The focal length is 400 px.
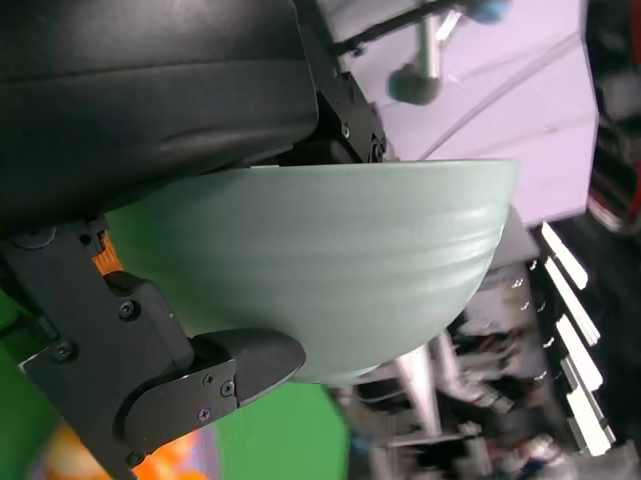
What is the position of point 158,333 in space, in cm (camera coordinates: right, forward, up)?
(-3.2, 7.4, -1.7)

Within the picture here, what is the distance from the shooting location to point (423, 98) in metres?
1.42

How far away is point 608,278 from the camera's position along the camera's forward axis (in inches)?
179.67

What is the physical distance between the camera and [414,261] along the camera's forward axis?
10.2cm

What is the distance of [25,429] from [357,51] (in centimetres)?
70.5

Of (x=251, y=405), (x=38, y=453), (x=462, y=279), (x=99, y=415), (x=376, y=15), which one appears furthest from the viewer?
(x=376, y=15)

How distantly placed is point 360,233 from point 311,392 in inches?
26.20

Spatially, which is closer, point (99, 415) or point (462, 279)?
point (99, 415)

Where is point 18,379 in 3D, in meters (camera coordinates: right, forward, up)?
(-0.216, 0.271, -0.096)

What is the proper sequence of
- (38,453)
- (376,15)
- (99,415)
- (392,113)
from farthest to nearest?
(392,113)
(376,15)
(38,453)
(99,415)

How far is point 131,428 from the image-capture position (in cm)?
7.1

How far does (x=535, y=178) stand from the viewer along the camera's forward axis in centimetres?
200.9

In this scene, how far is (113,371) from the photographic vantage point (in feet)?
0.22

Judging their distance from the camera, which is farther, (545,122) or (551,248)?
(551,248)

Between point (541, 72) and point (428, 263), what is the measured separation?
6.443ft

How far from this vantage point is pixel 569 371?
4.94 meters

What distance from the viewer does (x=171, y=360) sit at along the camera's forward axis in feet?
0.25

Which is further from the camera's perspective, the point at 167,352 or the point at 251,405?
the point at 251,405

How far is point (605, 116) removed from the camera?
3.81 metres

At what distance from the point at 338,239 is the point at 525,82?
1.96 metres

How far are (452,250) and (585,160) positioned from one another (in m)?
2.25

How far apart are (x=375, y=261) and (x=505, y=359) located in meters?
5.99

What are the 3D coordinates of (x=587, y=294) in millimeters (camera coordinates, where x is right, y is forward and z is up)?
(3265, 4890, -666)
